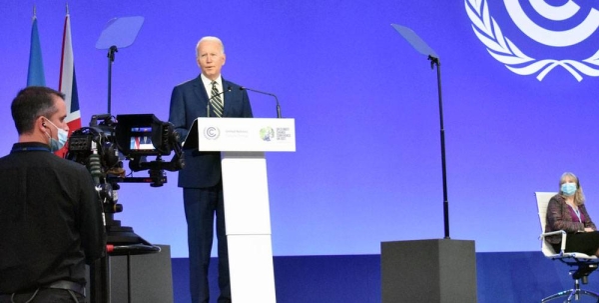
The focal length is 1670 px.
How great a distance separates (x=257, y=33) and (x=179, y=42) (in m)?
0.68

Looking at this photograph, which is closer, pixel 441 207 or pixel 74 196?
pixel 74 196

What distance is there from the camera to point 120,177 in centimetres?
715

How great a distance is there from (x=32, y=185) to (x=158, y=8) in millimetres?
7273

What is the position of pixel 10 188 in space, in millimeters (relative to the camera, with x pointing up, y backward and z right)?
(-121, -5453, -946)

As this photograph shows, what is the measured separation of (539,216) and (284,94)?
8.36ft

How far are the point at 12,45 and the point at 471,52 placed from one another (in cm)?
428

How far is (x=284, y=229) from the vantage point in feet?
42.4

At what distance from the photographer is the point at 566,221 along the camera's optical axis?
45.3ft

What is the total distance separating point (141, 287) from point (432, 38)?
15.2ft

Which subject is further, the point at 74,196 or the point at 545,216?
the point at 545,216

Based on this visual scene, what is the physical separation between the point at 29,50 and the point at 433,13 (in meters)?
3.82

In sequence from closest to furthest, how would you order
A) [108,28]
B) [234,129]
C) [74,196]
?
[74,196], [234,129], [108,28]

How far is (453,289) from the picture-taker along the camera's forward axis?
10.2 metres

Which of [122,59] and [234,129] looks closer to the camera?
[234,129]

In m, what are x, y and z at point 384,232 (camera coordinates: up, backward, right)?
(-0.65, -13.46, 0.69)

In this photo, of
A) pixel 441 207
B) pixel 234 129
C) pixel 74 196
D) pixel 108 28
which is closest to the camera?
pixel 74 196

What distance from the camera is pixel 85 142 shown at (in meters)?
6.57

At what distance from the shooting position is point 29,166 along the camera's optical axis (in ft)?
18.0

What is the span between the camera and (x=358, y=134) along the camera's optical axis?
13.4m

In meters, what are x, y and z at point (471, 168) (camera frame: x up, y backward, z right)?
(-0.14, -14.17, 1.47)

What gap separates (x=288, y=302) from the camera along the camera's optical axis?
1241 centimetres

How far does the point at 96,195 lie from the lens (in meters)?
5.76
